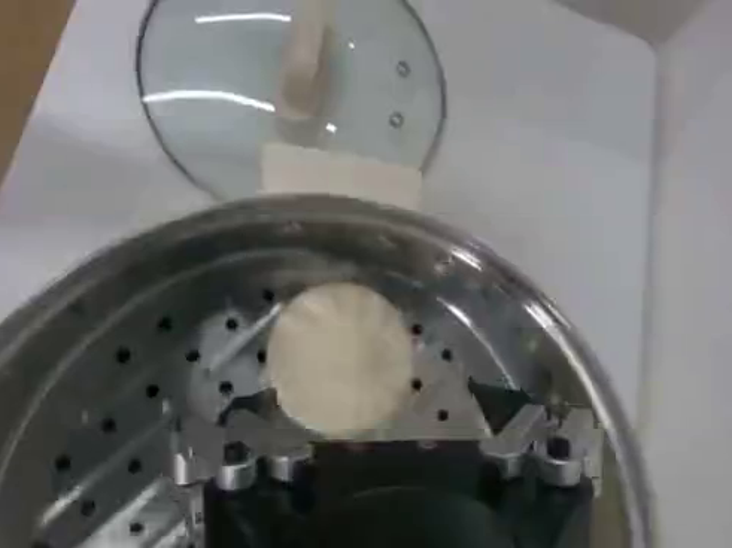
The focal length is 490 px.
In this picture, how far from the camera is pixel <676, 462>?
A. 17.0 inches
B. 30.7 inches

A

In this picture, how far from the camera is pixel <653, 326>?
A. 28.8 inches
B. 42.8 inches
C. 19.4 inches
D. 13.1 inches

C

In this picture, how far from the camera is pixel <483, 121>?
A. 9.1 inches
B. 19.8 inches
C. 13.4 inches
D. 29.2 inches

B

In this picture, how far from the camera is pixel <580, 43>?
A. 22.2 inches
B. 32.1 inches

A

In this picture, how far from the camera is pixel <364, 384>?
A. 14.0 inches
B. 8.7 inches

B

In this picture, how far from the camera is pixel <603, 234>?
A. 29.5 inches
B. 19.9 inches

B

